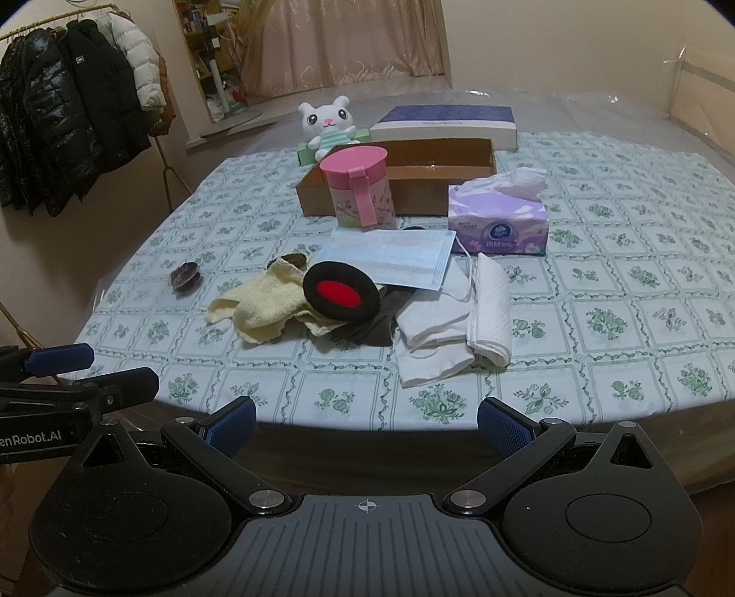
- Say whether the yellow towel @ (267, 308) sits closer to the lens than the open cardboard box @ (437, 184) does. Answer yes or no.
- Yes.
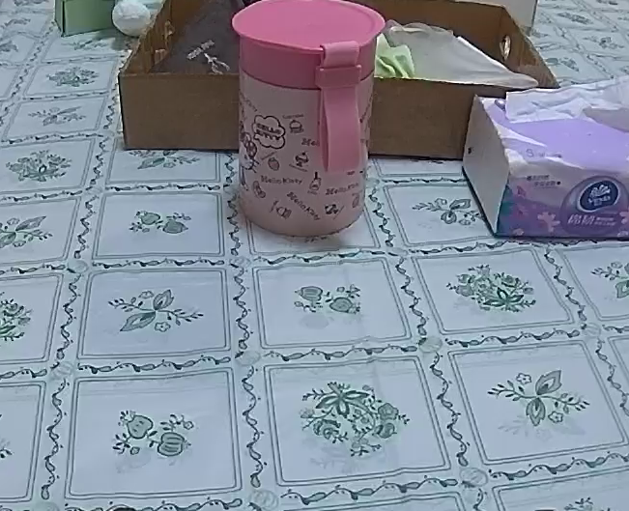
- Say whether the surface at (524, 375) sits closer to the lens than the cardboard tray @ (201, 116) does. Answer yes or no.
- Yes.
